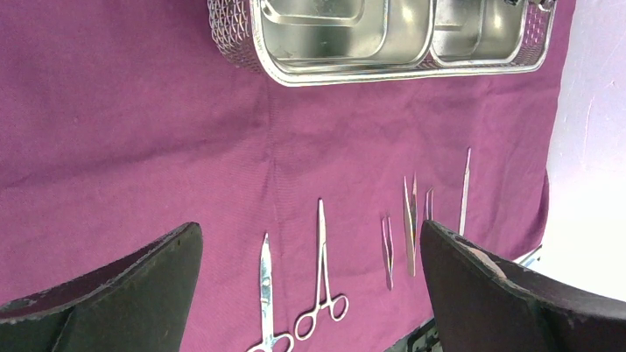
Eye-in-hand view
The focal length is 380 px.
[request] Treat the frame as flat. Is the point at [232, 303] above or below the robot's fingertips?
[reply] below
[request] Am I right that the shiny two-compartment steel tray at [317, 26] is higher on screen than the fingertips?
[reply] yes
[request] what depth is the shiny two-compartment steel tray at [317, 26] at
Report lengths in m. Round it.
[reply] ~0.28 meters
